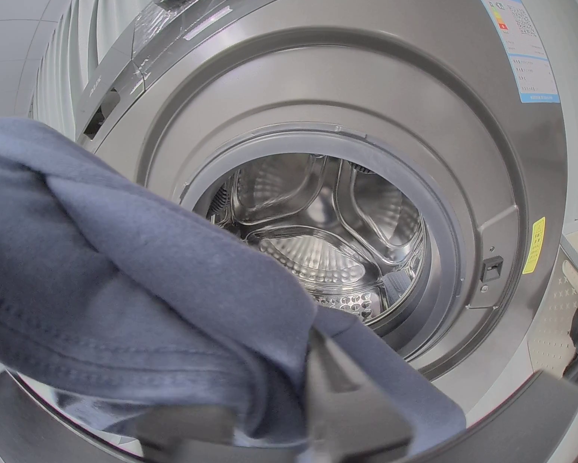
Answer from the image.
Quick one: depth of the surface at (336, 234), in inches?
Its depth is about 18.2 in.
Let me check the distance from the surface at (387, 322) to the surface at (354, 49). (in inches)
12.2 in
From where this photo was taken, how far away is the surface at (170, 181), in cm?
18.5 cm from the camera.
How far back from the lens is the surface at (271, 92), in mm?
Looks like 126 mm.
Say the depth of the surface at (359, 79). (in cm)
Depth: 10.7 cm.
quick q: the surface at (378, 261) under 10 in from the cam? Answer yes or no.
No
